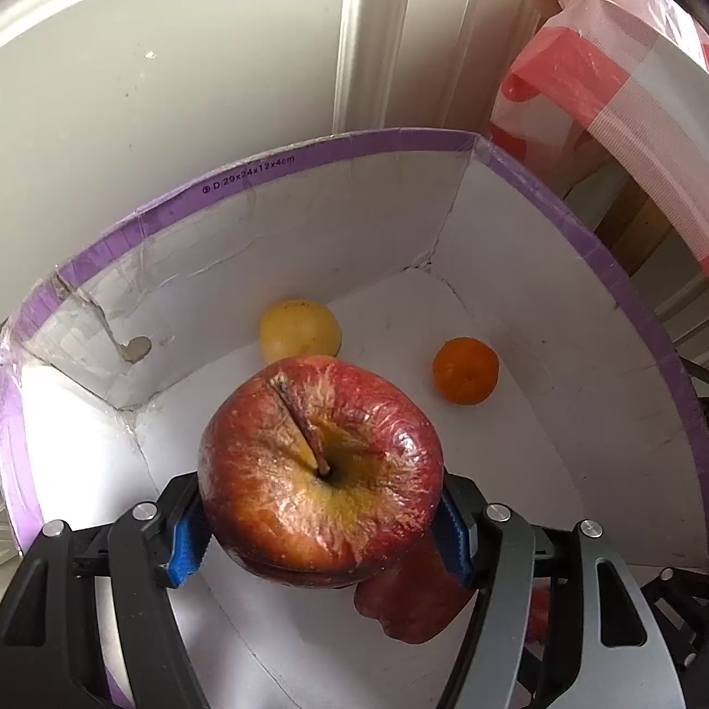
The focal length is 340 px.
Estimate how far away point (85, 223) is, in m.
0.12
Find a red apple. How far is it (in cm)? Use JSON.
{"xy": [320, 466], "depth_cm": 8.0}
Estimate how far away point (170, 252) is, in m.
0.13
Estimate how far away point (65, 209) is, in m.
0.11
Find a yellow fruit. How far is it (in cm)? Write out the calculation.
Location: (293, 328)
Endpoints: (259, 334), (338, 324)
Size in the image = √((338 - 259)² + (334 - 324)²) = 80 px
Real size ≈ 4.4 cm
Distance from the camera = focal length · real size / size in the image = 340 · 4.4 / 80 = 18.7 cm
